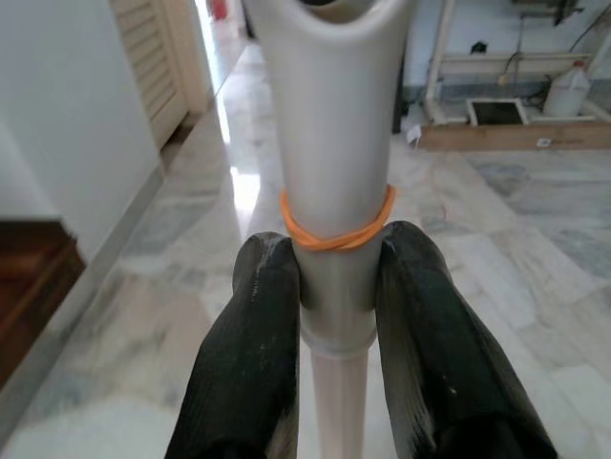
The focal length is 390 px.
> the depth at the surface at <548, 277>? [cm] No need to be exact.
107 centimeters
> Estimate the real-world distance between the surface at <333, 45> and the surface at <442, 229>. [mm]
1250 millimeters
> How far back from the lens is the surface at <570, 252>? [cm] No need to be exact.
114 centimeters
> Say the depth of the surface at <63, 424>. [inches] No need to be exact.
32 inches
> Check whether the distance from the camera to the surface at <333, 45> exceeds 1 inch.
yes
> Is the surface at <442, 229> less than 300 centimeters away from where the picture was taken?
yes
